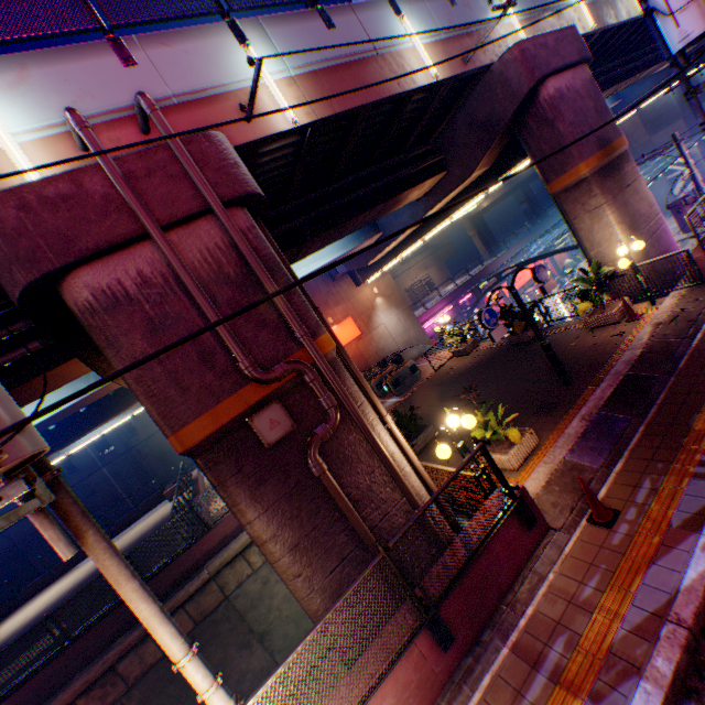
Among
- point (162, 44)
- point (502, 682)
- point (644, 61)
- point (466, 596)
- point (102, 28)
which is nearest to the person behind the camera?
point (502, 682)

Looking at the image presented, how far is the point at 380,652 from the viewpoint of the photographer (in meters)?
4.89

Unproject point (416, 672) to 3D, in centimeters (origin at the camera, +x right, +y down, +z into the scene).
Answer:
(89, 441, 486)

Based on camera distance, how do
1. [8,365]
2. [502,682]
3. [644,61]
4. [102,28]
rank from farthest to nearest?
[644,61], [8,365], [102,28], [502,682]

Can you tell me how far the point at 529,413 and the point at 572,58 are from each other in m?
12.0

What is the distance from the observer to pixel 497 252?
2106 inches

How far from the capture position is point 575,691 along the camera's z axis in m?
4.16

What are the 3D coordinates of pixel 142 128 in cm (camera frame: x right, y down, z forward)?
(-384, -410, 645)

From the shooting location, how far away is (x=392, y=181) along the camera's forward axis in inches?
510

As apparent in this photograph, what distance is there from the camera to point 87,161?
6156 millimetres

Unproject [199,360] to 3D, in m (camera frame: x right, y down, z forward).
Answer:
(-2.46, 0.13, 5.69)

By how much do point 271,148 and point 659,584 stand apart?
10.8m

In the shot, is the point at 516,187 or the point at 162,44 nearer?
the point at 162,44

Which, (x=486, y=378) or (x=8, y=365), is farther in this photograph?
(x=486, y=378)

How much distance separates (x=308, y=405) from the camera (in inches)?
251

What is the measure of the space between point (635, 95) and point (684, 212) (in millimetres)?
25234

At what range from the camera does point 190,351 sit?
5.65 metres

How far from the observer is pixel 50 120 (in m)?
5.99

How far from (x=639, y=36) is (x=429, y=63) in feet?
66.2

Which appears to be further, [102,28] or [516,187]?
[516,187]

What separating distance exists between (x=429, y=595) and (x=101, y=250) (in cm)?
692

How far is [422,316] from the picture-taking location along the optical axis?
34.5 meters

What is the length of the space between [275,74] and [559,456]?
1046 cm
